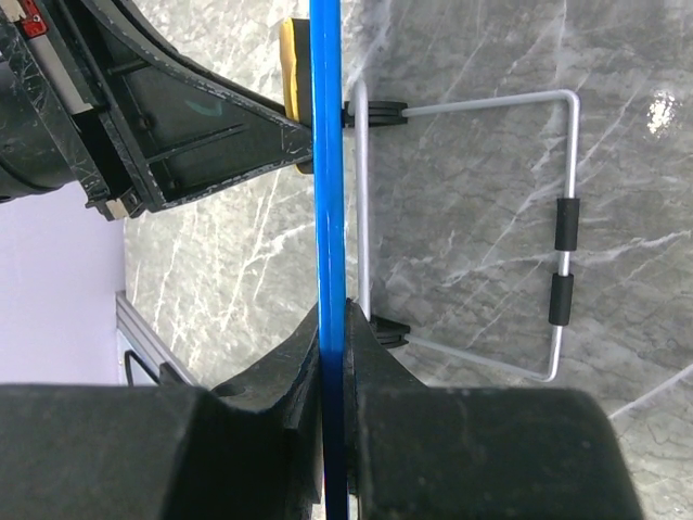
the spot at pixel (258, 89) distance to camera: 37.5 cm
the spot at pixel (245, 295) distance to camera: 44.9 cm
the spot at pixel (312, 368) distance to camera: 8.7 cm
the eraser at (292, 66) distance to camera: 19.4 cm
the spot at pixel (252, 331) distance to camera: 45.3 cm
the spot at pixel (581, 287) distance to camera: 21.5 cm
